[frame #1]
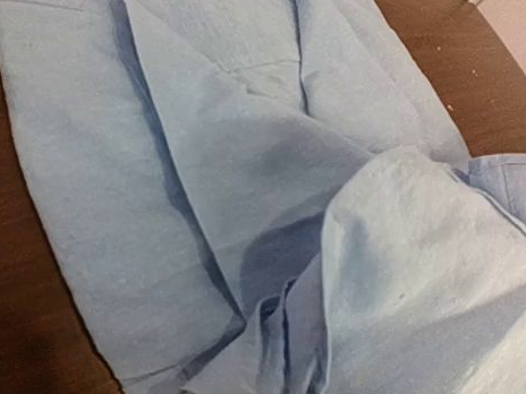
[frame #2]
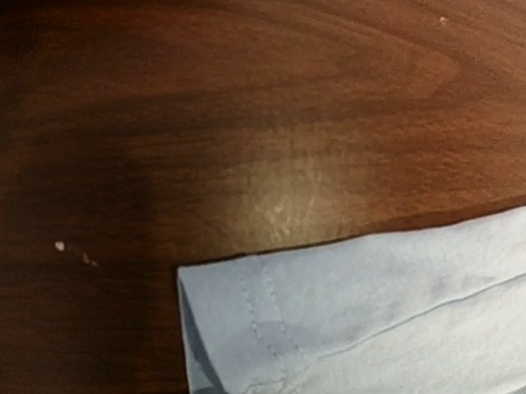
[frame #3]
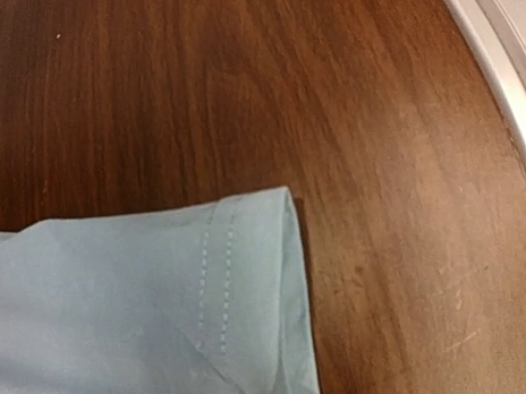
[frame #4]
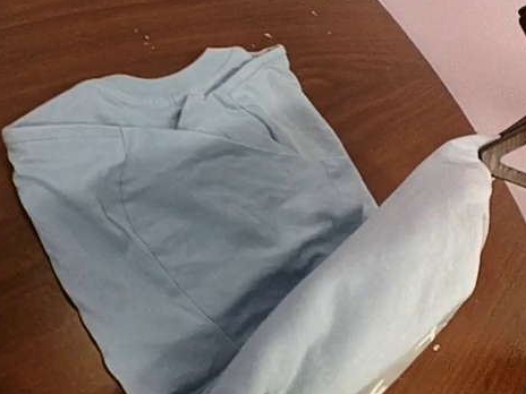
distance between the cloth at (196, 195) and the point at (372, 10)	0.478 m
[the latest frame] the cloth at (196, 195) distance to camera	0.249 m
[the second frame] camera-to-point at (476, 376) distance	0.112 m
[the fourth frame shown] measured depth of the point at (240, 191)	0.267 m
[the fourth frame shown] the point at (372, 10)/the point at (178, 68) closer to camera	the point at (178, 68)
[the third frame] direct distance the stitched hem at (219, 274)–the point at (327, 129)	0.058 m
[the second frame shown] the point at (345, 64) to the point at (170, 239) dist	0.071 m
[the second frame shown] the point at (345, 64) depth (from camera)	0.109 m
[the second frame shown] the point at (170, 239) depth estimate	0.097 m
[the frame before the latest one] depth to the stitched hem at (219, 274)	0.113 m
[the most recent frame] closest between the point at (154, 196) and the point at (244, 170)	the point at (154, 196)
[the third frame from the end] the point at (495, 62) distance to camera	0.121 m
